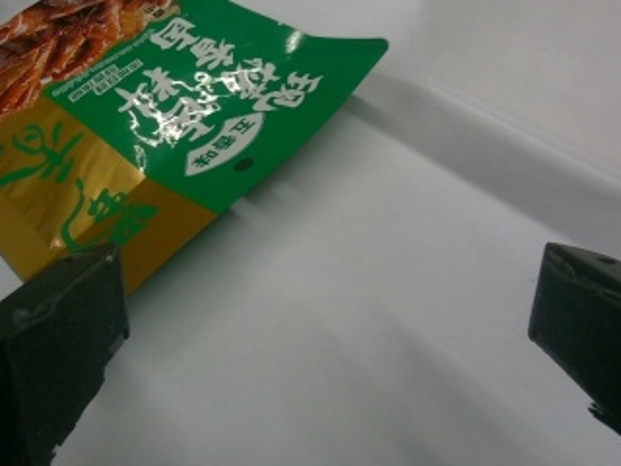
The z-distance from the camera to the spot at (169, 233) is 13 cm.
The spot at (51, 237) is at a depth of 15 cm.
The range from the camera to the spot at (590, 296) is 8 cm.
